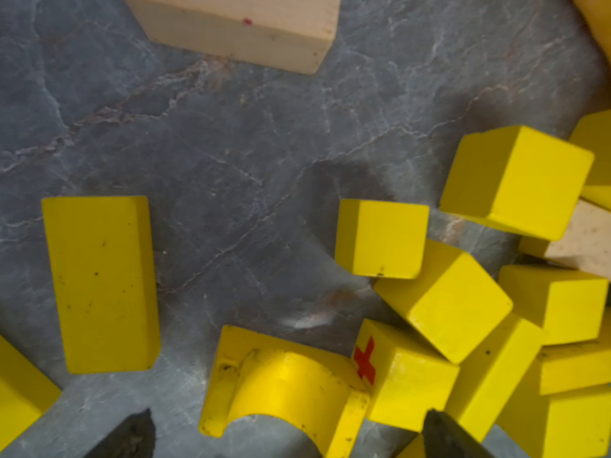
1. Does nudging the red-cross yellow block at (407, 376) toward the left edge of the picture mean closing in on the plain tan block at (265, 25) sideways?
yes
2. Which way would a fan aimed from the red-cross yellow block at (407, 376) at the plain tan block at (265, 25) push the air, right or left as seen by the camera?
left
